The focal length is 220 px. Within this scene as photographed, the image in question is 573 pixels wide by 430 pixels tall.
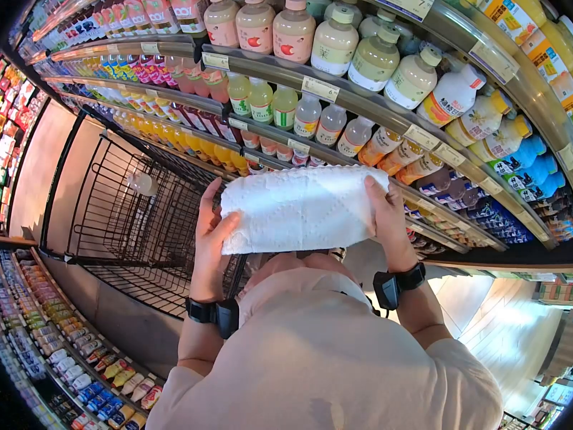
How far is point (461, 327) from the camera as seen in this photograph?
114.6 centimetres

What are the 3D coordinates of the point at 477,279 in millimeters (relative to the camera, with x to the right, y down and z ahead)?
(1433, 519, 1147)

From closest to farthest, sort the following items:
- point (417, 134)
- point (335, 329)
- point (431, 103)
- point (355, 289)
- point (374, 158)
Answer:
point (335, 329)
point (431, 103)
point (417, 134)
point (355, 289)
point (374, 158)

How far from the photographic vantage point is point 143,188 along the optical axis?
23.45 inches

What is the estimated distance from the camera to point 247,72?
35.5cm

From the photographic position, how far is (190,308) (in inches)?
12.28

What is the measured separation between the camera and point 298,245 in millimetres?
308

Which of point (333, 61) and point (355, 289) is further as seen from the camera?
point (355, 289)

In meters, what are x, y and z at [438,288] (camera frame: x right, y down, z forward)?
(1.116, 0.567, 1.280)

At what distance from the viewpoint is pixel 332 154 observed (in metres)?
0.583

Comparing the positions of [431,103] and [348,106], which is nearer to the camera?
[431,103]

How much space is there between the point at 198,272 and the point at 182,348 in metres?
0.154

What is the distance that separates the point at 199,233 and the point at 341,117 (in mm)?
396

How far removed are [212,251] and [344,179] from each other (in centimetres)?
21.7

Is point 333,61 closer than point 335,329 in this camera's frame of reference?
No

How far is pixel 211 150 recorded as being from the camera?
1007 millimetres

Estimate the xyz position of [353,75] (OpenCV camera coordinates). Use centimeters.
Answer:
(10.7, -22.5, 29.3)

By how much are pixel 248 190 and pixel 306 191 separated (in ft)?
0.281

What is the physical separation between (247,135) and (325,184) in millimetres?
540

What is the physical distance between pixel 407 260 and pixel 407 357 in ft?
0.513

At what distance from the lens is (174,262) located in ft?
2.142

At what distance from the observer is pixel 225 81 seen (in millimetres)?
473

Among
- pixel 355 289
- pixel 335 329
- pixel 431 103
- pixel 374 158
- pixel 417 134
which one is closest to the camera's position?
pixel 335 329
